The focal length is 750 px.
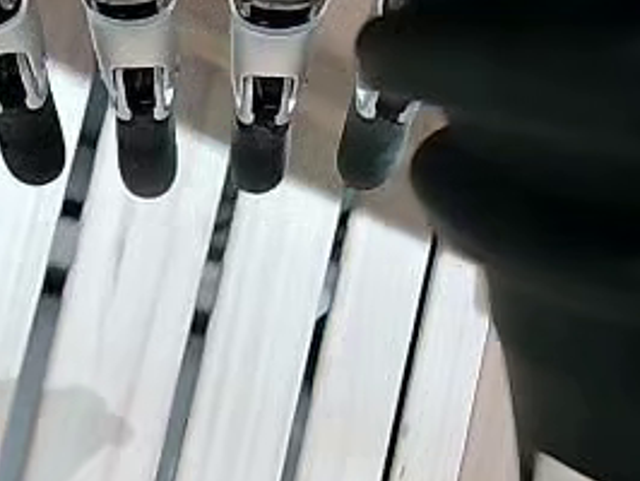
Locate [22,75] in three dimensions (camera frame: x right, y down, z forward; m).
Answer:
(-0.056, -0.031, 0.140)

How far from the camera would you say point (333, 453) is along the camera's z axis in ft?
1.193

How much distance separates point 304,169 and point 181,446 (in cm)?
13.7

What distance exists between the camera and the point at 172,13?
0.146m

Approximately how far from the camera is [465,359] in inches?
16.83

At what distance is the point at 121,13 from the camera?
0.142 metres

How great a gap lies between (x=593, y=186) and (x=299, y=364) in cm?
29.8

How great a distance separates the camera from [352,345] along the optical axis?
1.218 feet

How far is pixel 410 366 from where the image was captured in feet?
1.312

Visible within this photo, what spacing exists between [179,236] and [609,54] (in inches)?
10.46

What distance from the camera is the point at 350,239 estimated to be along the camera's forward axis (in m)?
0.372

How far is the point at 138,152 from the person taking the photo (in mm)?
169

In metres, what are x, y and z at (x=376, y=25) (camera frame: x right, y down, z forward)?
(0.005, -0.019, 0.072)

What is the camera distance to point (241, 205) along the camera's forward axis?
33.0 cm

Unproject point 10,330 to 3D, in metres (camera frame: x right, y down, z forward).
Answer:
(-0.113, 0.032, 0.259)

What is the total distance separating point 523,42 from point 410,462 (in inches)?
14.56
